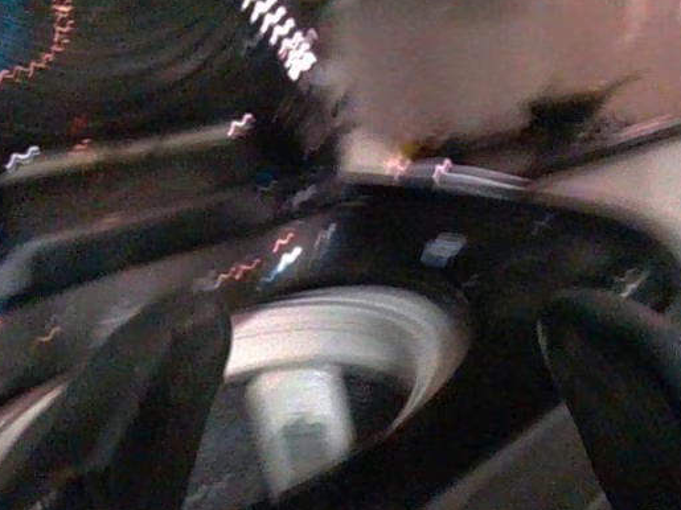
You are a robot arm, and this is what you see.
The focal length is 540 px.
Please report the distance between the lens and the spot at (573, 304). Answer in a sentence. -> The distance between the camera and the spot at (573, 304) comes out to 9.2 cm.
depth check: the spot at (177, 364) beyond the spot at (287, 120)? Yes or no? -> No.
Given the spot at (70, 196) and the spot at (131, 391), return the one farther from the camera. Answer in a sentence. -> When the spot at (70, 196) and the spot at (131, 391) are compared by camera distance, the farther is the spot at (70, 196).
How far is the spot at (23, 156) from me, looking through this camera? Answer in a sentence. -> Judging by eye, the spot at (23, 156) is 50.6 cm from the camera.
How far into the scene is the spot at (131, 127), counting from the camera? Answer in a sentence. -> The camera depth at the spot at (131, 127) is 53.8 cm.
